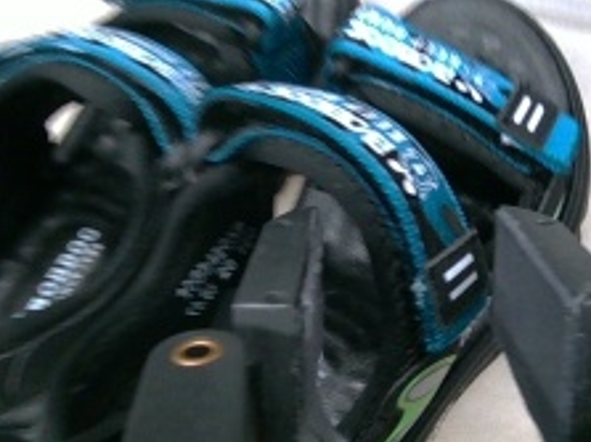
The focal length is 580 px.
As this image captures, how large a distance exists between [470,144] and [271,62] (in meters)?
0.065

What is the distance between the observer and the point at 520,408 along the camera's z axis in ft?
0.519

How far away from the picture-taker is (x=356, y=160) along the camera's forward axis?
0.121 m

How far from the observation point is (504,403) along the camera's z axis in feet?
0.525

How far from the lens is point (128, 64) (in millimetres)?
144

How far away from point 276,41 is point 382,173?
0.073m

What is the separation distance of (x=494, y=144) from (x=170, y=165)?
84 millimetres

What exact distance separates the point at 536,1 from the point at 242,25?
11.5 centimetres

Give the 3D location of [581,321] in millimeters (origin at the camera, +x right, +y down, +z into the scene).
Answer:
(34, 12, 65)

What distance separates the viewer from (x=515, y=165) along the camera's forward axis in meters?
0.152

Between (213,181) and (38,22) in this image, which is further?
(38,22)

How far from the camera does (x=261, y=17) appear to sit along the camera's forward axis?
17.0 centimetres

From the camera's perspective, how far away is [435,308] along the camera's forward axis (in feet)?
0.408

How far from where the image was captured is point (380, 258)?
12.2 centimetres

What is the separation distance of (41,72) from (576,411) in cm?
14.3

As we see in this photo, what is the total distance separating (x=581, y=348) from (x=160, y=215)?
106 millimetres

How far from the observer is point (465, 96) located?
0.149 metres

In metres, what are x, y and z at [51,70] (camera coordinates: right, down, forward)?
(-0.060, -0.038, 0.150)

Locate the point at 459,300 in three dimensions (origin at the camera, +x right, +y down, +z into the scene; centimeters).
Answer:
(3.7, 1.8, 12.6)
